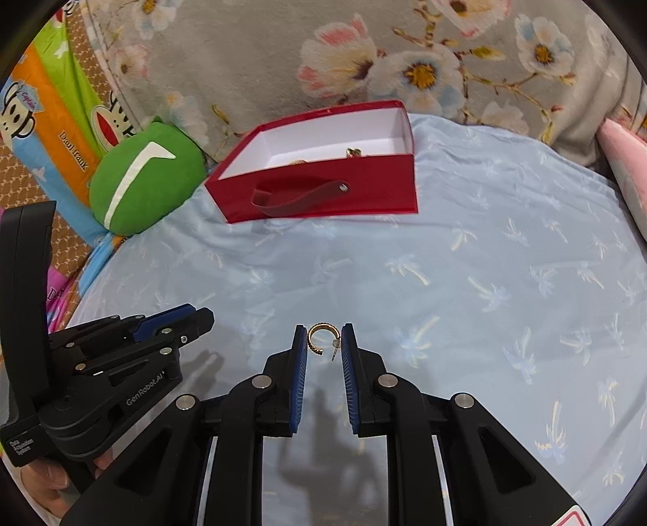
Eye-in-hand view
sensor-to-spot at pixel <396, 387> distance - 0.07m.
the spot at pixel <450, 124> distance to camera - 0.41m.
the spot at pixel <277, 298> distance from the spot at pixel <396, 387> - 0.22m.
